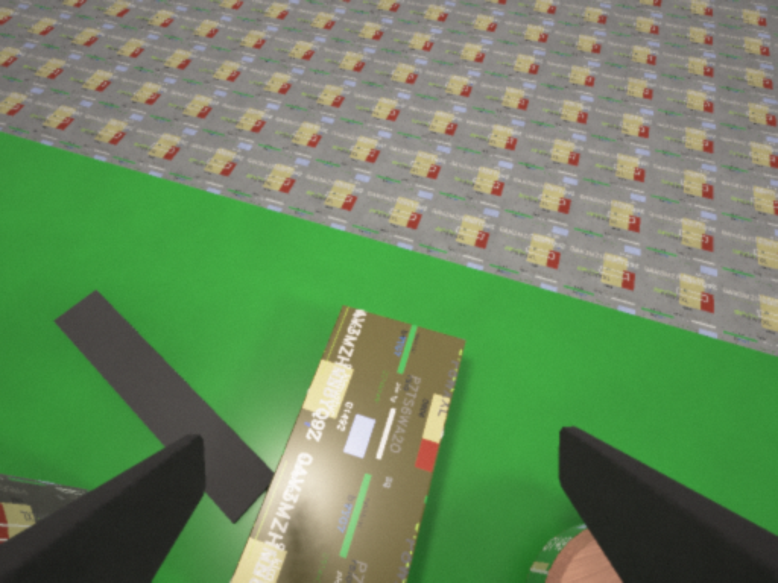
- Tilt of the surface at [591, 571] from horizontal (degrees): 0
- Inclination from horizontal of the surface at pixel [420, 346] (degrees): 0
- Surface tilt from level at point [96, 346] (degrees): 0
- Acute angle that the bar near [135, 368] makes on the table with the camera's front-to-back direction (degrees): 50
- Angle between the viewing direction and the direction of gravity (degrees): 29
